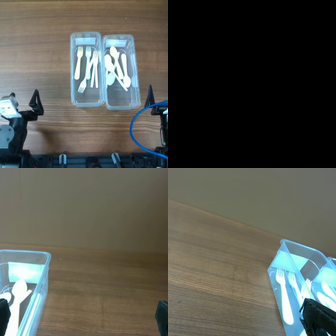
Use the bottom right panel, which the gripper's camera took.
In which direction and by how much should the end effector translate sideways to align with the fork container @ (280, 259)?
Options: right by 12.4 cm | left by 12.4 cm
right by 12.4 cm

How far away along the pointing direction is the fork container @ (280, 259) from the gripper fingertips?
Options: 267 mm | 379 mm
267 mm

